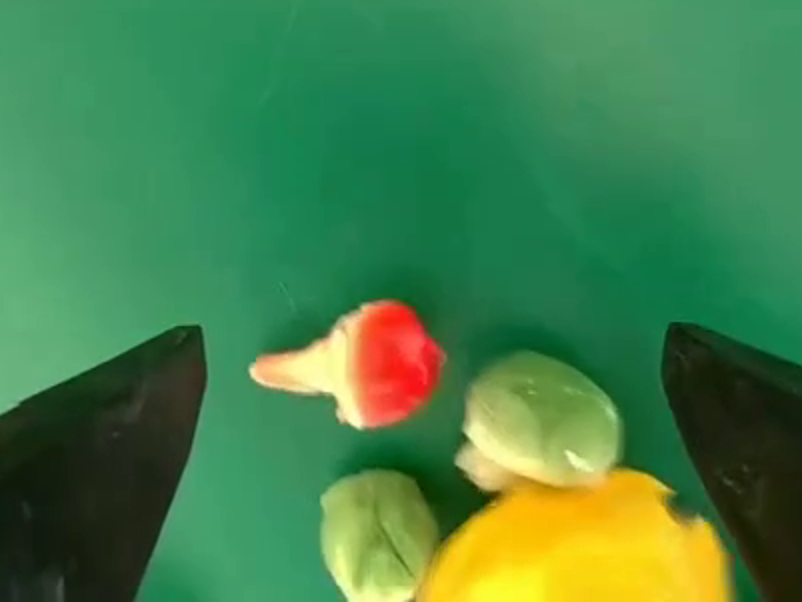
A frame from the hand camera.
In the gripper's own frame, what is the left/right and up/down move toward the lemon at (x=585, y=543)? 0.9 inches right; 1.1 inches down
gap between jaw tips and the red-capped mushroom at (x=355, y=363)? 0.9 inches
